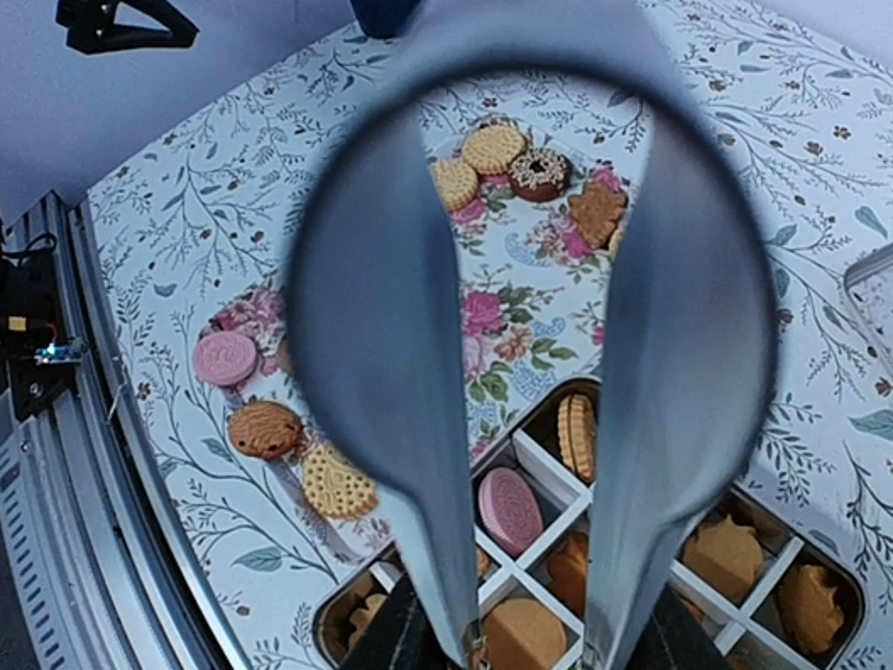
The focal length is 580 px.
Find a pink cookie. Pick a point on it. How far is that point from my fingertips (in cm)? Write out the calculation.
Where the fingertips would meet: pixel (530, 584), depth: about 9.3 cm
Pink cookie: pixel (511, 516), depth: about 24.2 cm
Ahead = object depth - fingertip depth = 24.2 - 9.3 = 14.9 cm
Right of the fingertips: about -0.6 cm
Down from the fingertips: about 4.8 cm
Distance = sqrt(ahead^2 + right^2 + down^2) = sqrt(14.9^2 + (-0.6)^2 + 4.8^2) = 15.7 cm
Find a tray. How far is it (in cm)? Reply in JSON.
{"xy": [748, 631], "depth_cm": 19.5}
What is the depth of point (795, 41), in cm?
50.6
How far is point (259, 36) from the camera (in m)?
0.61
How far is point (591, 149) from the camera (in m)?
0.43
